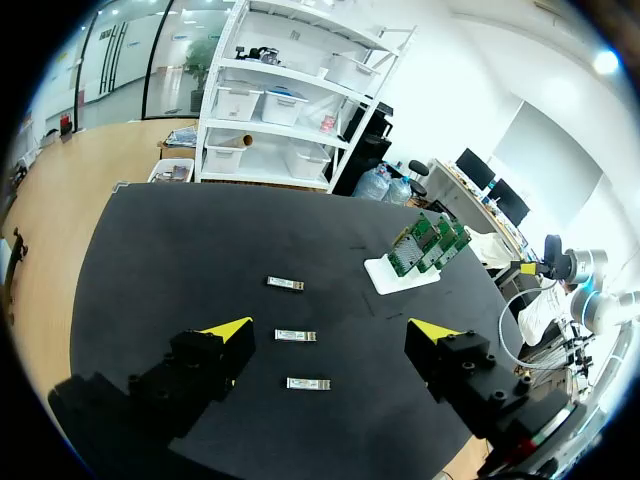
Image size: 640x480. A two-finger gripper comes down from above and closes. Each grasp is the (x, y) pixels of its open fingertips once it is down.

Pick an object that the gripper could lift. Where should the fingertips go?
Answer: [[309, 372], [309, 397]]

